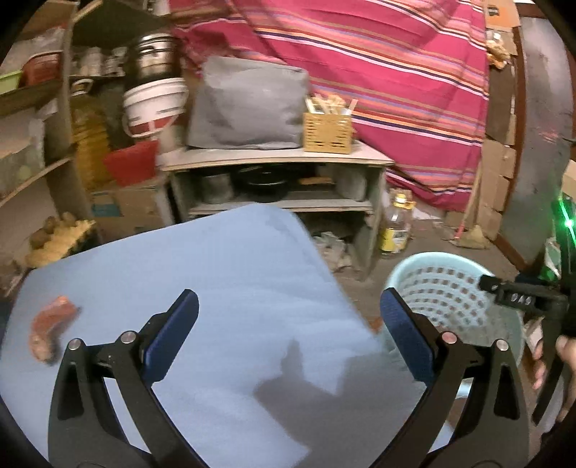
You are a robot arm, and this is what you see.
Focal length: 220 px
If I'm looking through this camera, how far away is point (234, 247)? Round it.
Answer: 0.37 m
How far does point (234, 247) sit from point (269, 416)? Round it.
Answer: 0.27 m
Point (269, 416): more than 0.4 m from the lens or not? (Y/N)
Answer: N
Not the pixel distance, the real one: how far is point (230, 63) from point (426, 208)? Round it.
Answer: 1.42 m
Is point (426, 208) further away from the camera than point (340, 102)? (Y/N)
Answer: Y
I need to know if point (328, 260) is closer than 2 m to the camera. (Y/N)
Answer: Y
